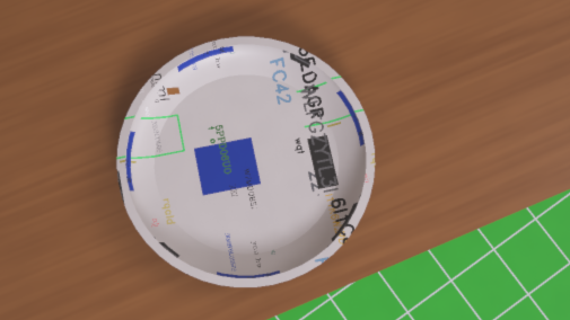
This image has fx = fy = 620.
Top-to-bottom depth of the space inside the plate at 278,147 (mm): 11 mm
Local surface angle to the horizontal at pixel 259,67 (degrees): 24 deg
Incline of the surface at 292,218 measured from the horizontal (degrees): 0 deg
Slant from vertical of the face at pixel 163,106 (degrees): 65 deg
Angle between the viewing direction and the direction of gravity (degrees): 14 deg
